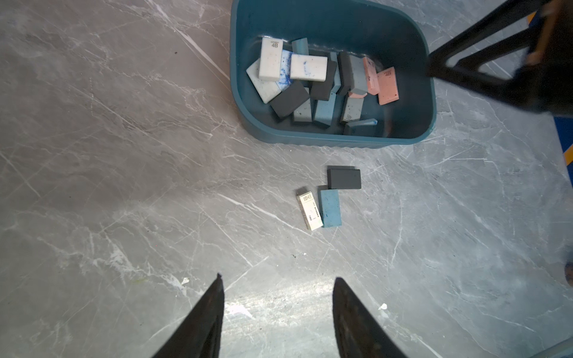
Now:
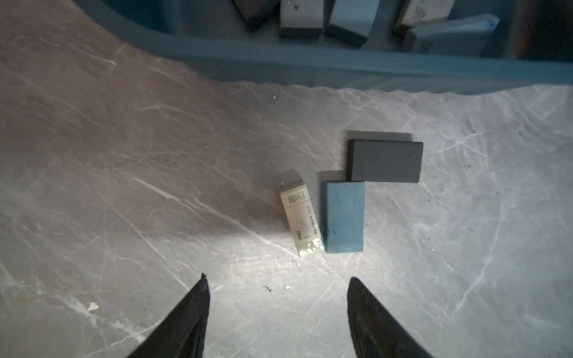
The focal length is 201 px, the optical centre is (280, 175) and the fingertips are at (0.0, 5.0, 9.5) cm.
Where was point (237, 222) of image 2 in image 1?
[275, 216]
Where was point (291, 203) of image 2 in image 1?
[305, 201]
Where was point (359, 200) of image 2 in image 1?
[336, 198]
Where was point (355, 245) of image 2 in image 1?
[338, 222]
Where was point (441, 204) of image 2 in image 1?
[374, 200]
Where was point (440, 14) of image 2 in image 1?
[356, 117]
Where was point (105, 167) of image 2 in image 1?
[202, 188]
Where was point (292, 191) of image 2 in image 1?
[304, 194]
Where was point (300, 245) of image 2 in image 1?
[310, 225]
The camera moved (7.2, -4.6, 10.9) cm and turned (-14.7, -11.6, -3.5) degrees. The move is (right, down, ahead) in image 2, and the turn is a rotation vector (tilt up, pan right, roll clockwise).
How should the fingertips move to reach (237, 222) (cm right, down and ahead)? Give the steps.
Match in image 1: (275, 216)
Lens distortion: small
Without the rotation = (275, 216) rotated by (14.7, 11.6, 3.5) degrees = (315, 165)
Shift in x = 315 − 237 = 78 px
Pixels from centre = 315 − 280 = 35 px
Depth = (focal length × move right − pixels from centre × move ahead) ÷ shift = (201 × 7.2 − 35 × 10.9) ÷ 78 = (1447.2 − 381.5) ÷ 78 = 1065.7 ÷ 78 = 13.7 cm
Right of the camera ≈ -2.9 cm
Down from the camera ≈ 3.0 cm
Offset = (right, down, depth) − fingertips = (-2.9, 3.0, 13.7) − (0.0, 5.0, 9.5) = (-2.9, -2.0, 4.2) cm
Between the fingers? no
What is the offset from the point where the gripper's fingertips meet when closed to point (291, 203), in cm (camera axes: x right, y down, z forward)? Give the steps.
Match in image 1: (305, 201)
Lens distortion: small
Without the rotation = (305, 201) rotated by (14.7, 11.6, 3.5) degrees = (348, 152)
Shift in x = 348 − 291 = 57 px
Pixels from centre = 348 − 280 = 68 px
Depth = (focal length × move right − pixels from centre × move ahead) ÷ shift = (201 × 7.2 − 68 × 10.9) ÷ 57 = (1447.2 − 741.2) ÷ 57 = 706 ÷ 57 = 12.4 cm
Right of the camera = (x − centre x) × depth ÷ focal length = (291 − 280) × 12.4 ÷ 201 = 0.7 cm
Down from the camera = (y − centre y) × depth ÷ focal length = (203 − 175) × 12.4 ÷ 201 = 1.7 cm
Offset = (right, down, depth) − fingertips = (0.7, 1.7, 12.4) − (0.0, 5.0, 9.5) = (0.7, -3.3, 2.9) cm
Between the fingers? no
